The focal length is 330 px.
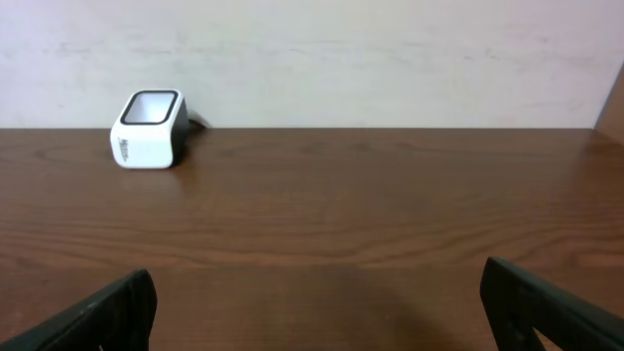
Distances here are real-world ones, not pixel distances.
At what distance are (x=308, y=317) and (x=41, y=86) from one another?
632mm

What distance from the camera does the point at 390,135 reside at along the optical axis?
575mm

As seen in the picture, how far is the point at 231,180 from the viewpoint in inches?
17.55

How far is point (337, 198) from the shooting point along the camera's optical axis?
16.18 inches

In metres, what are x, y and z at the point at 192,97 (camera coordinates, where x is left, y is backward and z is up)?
(0.214, -0.577, 0.140)

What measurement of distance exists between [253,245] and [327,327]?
0.390ft

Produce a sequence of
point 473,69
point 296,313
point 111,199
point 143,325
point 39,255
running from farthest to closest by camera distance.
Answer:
point 473,69 → point 111,199 → point 39,255 → point 296,313 → point 143,325

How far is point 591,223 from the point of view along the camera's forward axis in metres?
0.370

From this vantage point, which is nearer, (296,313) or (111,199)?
(296,313)

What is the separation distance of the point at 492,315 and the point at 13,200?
1.753ft

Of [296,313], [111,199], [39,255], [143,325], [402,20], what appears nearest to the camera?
[143,325]

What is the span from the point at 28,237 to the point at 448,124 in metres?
0.635

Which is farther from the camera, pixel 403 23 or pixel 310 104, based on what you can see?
pixel 310 104

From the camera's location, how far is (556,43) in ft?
1.717

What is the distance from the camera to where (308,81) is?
0.559 m

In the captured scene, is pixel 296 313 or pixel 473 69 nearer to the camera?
pixel 296 313

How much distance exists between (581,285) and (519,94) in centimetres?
38.3

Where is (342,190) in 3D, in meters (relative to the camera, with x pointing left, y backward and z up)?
(-0.041, -0.426, -0.020)

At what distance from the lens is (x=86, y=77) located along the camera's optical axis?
22.06 inches

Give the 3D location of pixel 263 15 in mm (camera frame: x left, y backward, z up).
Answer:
(77, -507, 253)

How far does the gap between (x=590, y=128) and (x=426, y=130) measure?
0.306 m

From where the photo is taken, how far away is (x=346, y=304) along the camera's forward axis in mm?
278

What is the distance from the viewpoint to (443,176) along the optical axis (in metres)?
0.456
